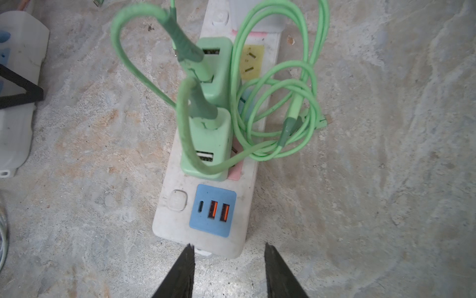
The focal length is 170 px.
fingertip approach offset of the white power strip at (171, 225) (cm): 4.1
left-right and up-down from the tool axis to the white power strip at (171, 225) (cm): 4.7 to the left, 2.0 down
